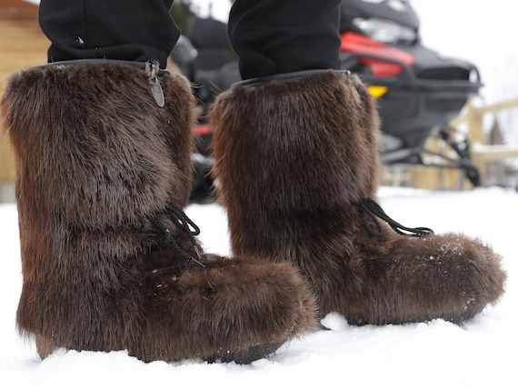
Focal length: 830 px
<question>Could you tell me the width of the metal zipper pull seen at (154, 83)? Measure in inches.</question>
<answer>0.4 inches</answer>
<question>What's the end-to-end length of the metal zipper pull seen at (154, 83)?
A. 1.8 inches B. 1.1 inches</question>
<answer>A</answer>
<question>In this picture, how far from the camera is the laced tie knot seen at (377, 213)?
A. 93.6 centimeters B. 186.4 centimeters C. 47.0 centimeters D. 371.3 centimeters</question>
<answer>A</answer>
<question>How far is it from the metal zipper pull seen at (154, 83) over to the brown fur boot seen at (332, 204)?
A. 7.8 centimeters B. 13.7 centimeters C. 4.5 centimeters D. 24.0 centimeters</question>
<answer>D</answer>
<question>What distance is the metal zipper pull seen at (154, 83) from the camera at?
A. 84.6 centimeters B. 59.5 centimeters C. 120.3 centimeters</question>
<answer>A</answer>
